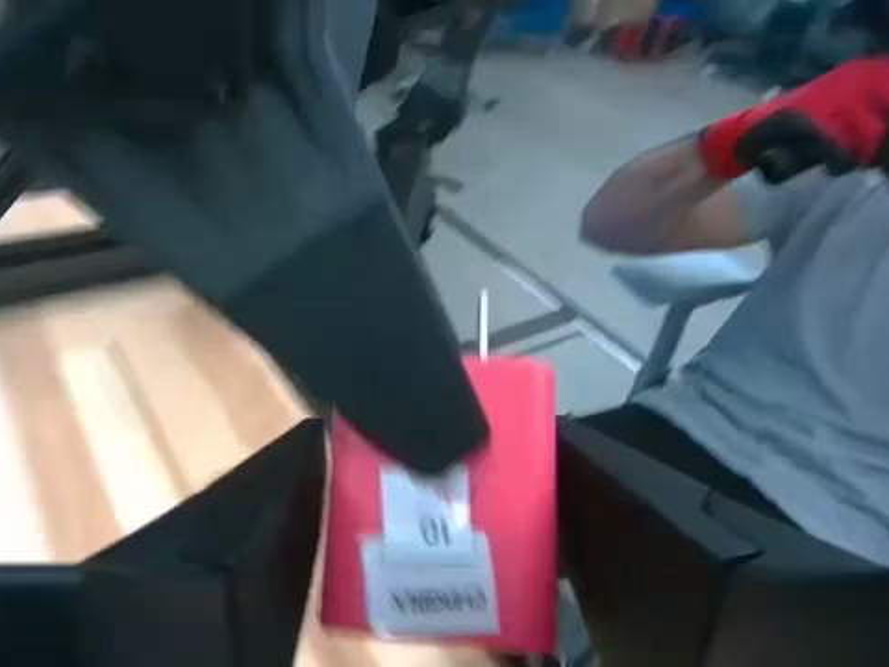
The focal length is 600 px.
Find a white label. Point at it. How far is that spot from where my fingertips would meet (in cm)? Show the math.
Where the fingertips would meet: at (441, 444), depth: about 11.0 cm
White label: at (428, 601), depth: about 8.2 cm
Ahead = object depth - fingertip depth = 8.2 - 11.0 = -2.8 cm
Right of the fingertips: about -0.4 cm
Down from the fingertips: about 1.7 cm
Distance = sqrt(ahead^2 + right^2 + down^2) = sqrt((-2.8)^2 + (-0.4)^2 + 1.7^2) = 3.3 cm
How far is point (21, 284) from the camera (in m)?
0.496
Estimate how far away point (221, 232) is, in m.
0.088
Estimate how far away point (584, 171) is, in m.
3.399
